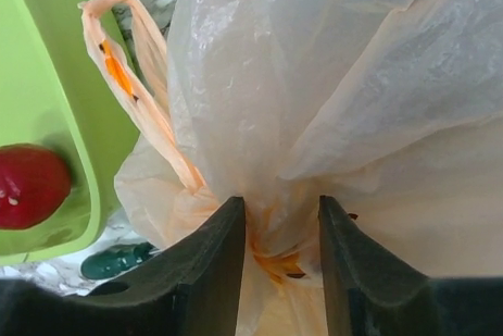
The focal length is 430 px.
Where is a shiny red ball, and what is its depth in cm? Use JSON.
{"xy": [20, 185], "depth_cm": 33.6}
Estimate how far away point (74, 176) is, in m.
0.392
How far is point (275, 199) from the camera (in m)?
0.157
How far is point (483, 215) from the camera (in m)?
0.175
